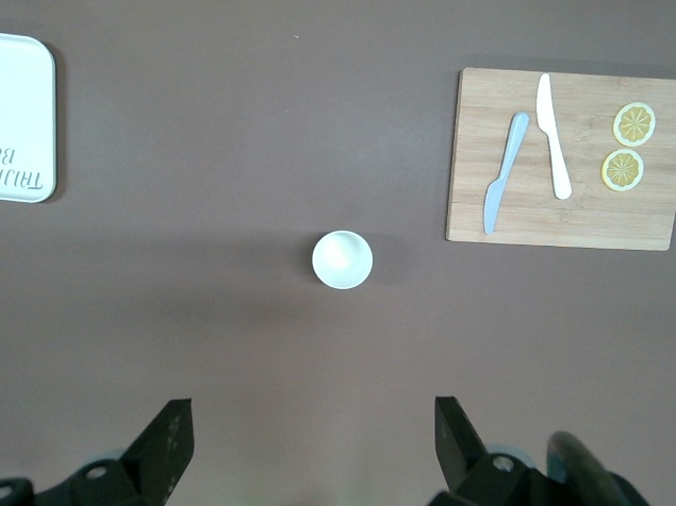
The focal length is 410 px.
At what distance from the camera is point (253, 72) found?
56.7 centimetres

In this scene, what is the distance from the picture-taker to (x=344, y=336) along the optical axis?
0.626 m

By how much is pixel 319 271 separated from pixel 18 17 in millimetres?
527

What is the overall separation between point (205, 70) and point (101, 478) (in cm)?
57.1

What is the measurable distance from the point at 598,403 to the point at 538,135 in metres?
0.433

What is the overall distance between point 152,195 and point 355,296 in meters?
0.327

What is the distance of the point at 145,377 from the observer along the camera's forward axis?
631 millimetres

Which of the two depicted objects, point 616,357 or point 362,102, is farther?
point 616,357

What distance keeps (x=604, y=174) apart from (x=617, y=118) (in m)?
0.079

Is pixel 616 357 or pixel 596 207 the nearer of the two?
pixel 596 207

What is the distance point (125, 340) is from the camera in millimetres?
622

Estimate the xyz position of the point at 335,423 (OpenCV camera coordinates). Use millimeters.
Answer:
(-4, 269, 647)

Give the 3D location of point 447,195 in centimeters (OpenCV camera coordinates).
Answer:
(15.8, -8.4, 59.5)

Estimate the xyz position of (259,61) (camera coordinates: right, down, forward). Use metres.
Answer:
(-0.108, -0.264, 0.565)

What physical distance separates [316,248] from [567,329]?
0.409 m

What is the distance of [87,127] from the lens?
0.575m

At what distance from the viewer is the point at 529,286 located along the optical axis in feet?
2.021

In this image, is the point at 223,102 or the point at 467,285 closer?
the point at 223,102

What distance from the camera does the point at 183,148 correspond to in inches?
22.87

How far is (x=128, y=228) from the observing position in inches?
23.48

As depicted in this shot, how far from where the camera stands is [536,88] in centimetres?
56.4
